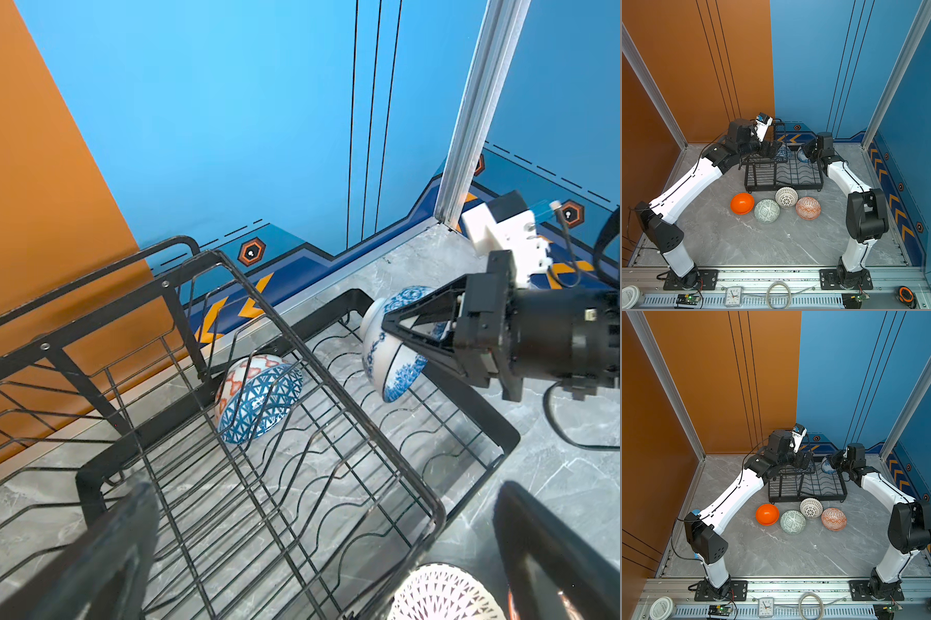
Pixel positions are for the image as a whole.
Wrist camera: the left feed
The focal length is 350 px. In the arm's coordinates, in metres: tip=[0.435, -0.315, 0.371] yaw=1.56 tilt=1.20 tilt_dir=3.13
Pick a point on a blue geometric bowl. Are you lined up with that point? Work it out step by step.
Blue geometric bowl: at (259, 399)
Where the gripper would land, going straight down: (325, 606)
Error right in the picture ≈ -0.073 m
Error up in the picture ≈ 0.162 m
Picture right, in the arm's axes = (cos(yaw), sin(yaw)) = (cos(1.56), sin(1.56)) = (0.011, 1.000)
Picture up, in the arm's axes = (-sin(yaw), cos(yaw)) = (-1.000, 0.011)
Move = error right × picture right + error up × picture up = -0.073 × (0.011, 1.000) + 0.162 × (-1.000, 0.011) = (-0.163, -0.071) m
Goal = tip + move = (0.435, -0.315) + (-0.163, -0.071) = (0.272, -0.386) m
Distance to move = √((-0.163)² + (-0.071)²) = 0.178 m
Lined up (within 0.02 m)? 0.178 ≥ 0.02, so no
